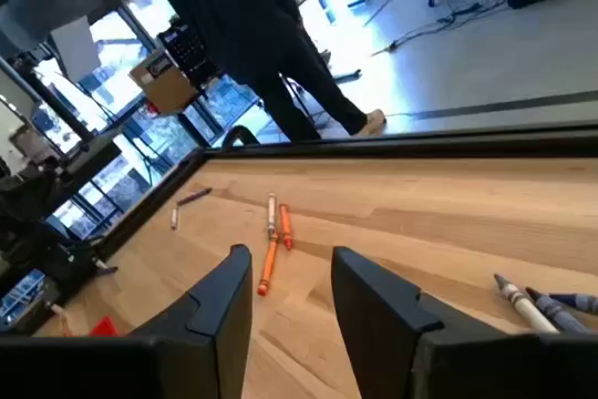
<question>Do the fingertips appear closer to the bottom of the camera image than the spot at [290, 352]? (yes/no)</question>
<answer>No.</answer>
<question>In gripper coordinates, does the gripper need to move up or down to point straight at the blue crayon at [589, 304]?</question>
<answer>It's down.</answer>
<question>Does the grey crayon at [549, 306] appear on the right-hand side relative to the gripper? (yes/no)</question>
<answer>yes</answer>
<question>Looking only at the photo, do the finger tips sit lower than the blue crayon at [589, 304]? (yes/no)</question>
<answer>No.</answer>
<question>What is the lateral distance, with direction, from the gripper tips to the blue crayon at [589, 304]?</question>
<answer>Looks like 6.3 in to the right.</answer>
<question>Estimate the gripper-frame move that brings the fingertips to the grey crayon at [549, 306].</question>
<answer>Move the gripper 5.8 in to the right, 2.6 in down and 2.6 in forward.</answer>
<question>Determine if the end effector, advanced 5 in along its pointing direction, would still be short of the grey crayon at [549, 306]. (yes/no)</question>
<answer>no</answer>
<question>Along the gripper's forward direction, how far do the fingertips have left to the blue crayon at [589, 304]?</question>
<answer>The blue crayon at [589, 304] is 2.4 in ahead.</answer>
